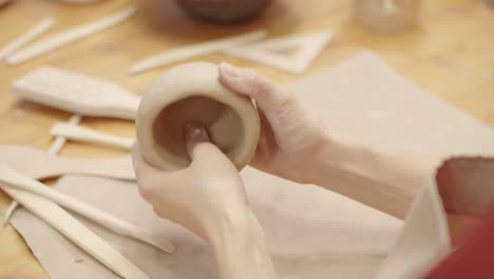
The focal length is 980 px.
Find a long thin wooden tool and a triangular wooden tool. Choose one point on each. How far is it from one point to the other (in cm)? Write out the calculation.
Long thin wooden tool: at (195, 51), depth: about 127.4 cm
Triangular wooden tool: at (280, 49), depth: about 128.7 cm
Difference across the image: about 11.0 cm
Depth difference = 128.7 - 127.4 = 1.3 cm
Total distance = sqrt(difference across the image^2 + depth difference^2) = sqrt(11.0^2 + 1.3^2) = 11.1 cm
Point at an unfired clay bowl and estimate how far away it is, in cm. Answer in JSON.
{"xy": [197, 108], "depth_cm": 98.1}
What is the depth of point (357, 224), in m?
1.04
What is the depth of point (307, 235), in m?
1.03
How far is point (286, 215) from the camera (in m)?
1.05
